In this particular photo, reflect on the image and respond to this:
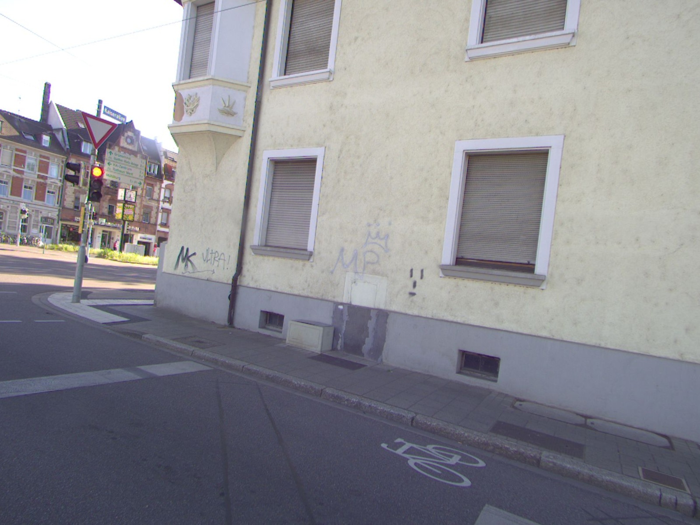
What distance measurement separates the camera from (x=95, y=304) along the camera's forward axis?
10.0 meters

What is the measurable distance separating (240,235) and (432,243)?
13.7 feet

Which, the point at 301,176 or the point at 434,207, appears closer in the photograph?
the point at 434,207

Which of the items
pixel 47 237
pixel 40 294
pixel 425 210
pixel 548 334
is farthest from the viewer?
pixel 47 237

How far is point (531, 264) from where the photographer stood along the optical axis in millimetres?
6388

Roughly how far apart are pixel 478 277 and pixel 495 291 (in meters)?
0.31

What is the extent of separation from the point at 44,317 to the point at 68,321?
1.51ft

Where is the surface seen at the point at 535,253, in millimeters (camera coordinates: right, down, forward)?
(2725, -122, 6421)

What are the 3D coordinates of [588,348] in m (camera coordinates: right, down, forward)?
(3.15, 1.10, 5.76)

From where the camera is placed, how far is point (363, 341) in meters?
7.39

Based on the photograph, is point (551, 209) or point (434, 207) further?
point (434, 207)

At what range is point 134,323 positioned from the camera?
8366 mm

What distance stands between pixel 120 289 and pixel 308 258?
9.04 metres

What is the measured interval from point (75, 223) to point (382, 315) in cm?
5823

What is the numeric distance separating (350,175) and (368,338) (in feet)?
9.29

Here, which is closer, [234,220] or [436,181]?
[436,181]

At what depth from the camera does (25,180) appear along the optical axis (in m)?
50.1

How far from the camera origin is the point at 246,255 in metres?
8.98

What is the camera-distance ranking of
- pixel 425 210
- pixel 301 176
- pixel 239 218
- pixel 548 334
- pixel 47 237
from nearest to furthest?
pixel 548 334
pixel 425 210
pixel 301 176
pixel 239 218
pixel 47 237

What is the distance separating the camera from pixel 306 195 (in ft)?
27.8

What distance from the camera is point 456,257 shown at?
6926 millimetres

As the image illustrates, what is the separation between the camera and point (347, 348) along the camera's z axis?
7.55 meters

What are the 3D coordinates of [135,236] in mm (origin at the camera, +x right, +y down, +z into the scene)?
(-31231, -3563, 62219)
